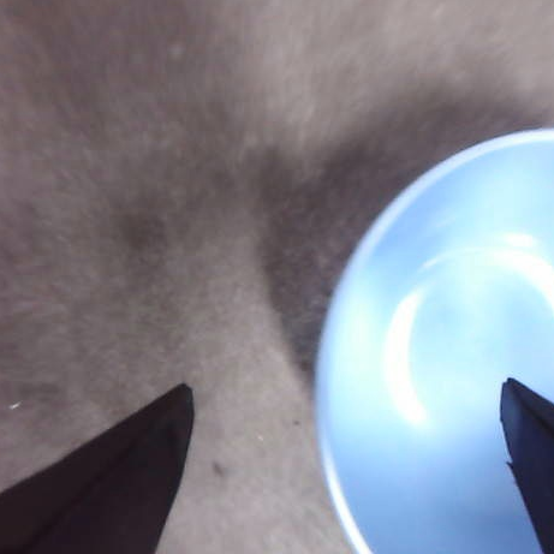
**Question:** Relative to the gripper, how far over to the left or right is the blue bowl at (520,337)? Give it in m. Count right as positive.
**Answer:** 0.059

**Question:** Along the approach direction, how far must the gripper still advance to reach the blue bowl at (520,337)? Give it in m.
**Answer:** 0.066

